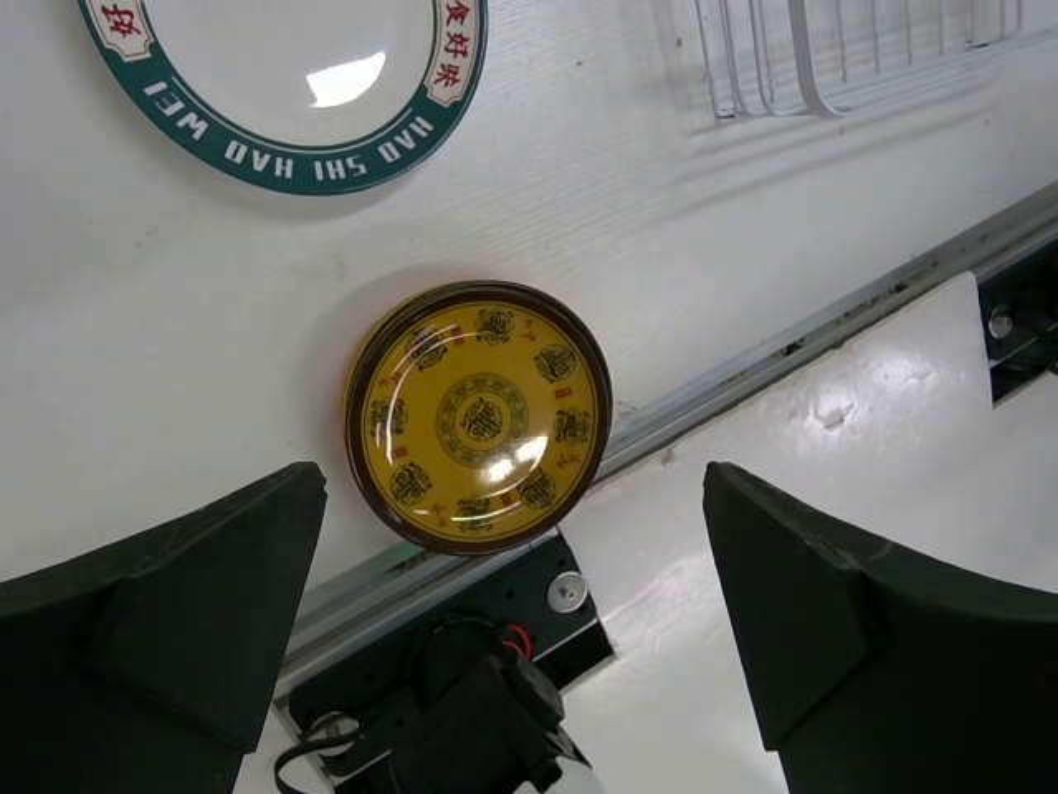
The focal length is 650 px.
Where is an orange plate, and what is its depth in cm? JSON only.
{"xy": [480, 401], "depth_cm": 36.5}
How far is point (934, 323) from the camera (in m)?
0.523
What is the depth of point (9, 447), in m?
0.309
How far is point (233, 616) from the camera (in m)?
0.105
